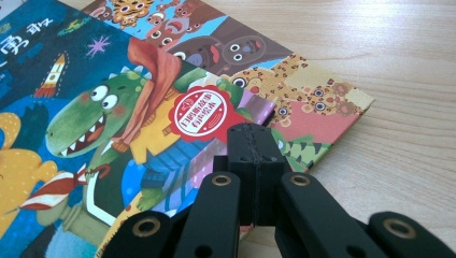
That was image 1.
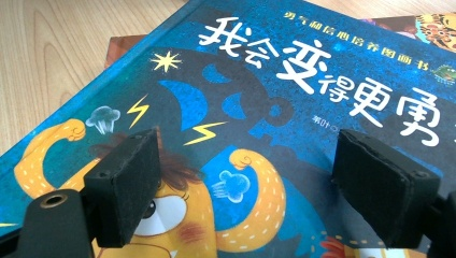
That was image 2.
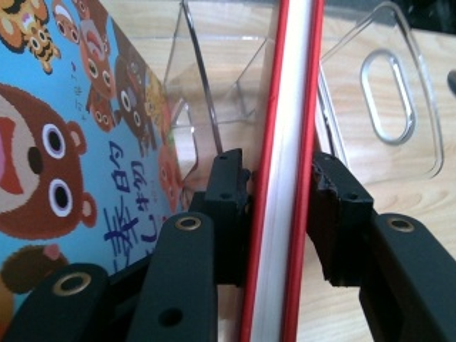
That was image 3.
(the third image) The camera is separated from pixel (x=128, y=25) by 12.7 inches.
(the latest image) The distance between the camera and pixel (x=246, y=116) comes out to 13.2 inches.
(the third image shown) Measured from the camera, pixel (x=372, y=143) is 14.9 inches away.
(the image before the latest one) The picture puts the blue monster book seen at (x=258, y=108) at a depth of 4.7 inches.
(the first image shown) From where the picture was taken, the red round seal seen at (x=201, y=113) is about 5.2 inches away.
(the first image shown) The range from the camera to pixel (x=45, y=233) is 4.6 inches.
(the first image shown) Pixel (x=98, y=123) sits 5.7 inches from the camera.
